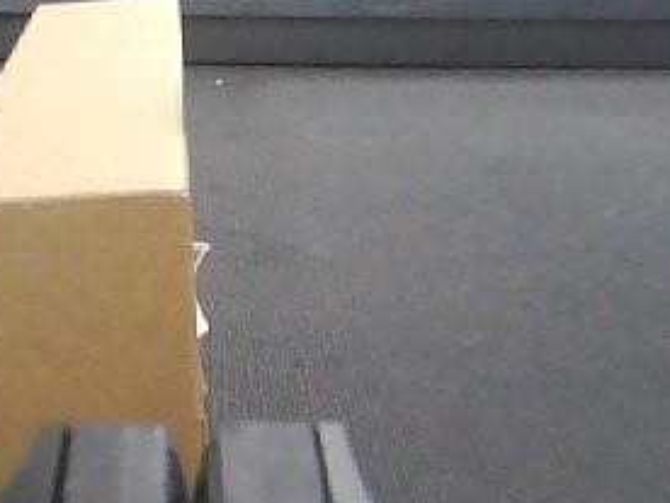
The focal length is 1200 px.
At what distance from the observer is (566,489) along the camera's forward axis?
43.6 cm

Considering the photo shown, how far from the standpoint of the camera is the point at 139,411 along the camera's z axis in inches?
11.96

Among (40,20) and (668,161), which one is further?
(668,161)

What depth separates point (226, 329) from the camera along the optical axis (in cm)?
53.3

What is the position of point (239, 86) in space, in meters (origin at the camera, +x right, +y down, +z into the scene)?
(-0.072, -0.126, 0.922)

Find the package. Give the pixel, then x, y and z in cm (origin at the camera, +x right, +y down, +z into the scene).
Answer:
(71, 287), at (-6.2, 0.9, 28.2)

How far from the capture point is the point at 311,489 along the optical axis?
0.353ft

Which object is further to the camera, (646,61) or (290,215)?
(646,61)

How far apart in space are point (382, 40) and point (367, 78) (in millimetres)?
49

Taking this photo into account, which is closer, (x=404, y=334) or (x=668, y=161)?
(x=404, y=334)

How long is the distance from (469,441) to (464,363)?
60 millimetres

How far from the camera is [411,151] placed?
0.784 meters

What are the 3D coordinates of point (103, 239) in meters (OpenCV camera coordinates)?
(-0.053, -0.002, 0.274)

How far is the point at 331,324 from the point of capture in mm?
545

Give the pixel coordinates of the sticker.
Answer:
(202, 326)

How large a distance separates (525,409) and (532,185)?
273mm

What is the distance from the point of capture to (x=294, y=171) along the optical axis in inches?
29.14

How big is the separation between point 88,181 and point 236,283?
307mm

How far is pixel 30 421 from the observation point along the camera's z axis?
314mm
